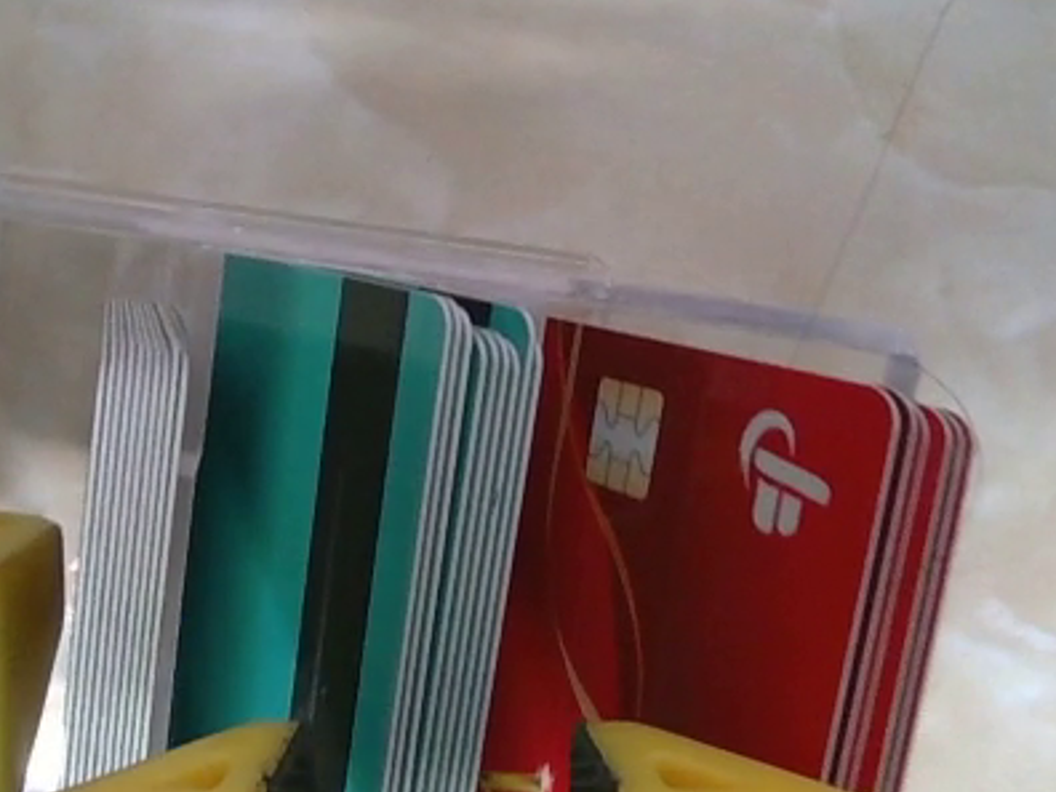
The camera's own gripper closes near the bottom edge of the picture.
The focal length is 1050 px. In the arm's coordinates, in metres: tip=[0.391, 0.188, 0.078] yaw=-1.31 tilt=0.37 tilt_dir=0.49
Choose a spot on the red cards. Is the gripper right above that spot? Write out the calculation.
Red cards: pixel (734, 550)
Spot straight below the gripper: (449, 745)
Offset right in the image ≈ 0.027 m
Offset up in the image ≈ 0.019 m
Image right, in the arm's axes = (cos(yaw), sin(yaw)) = (cos(-1.31), sin(-1.31)) = (0.258, -0.966)
Image up, in the arm's axes = (-sin(yaw), cos(yaw)) = (0.966, 0.258)
Move = offset right × image right + offset up × image up = 0.027 × (0.258, -0.966) + 0.019 × (0.966, 0.258) = (0.025, -0.021) m
Target = tip + move = (0.391, 0.188) + (0.025, -0.021) = (0.416, 0.167) m
Length of the move = √(0.025² + (-0.021)²) = 0.033 m
Lined up (within 0.02 m)? 0.033 ≥ 0.02, so no
